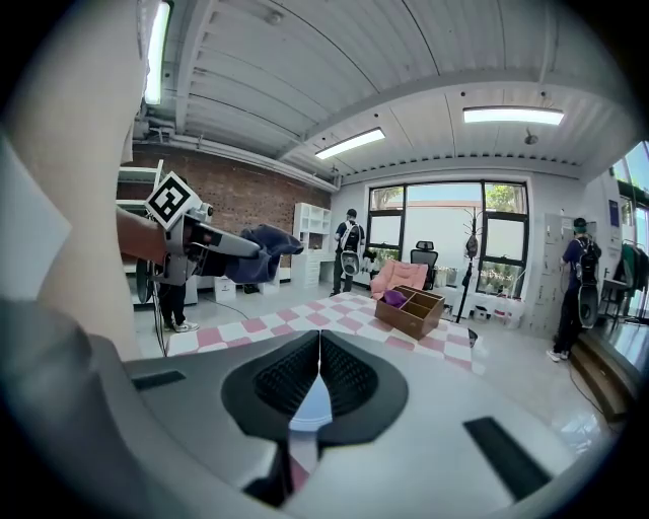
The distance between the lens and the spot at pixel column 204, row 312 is 5.6 feet.
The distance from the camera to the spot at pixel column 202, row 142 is 5.6 feet.
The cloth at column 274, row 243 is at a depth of 0.8 feet.
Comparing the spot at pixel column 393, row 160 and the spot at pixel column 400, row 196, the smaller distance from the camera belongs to the spot at pixel column 393, row 160.
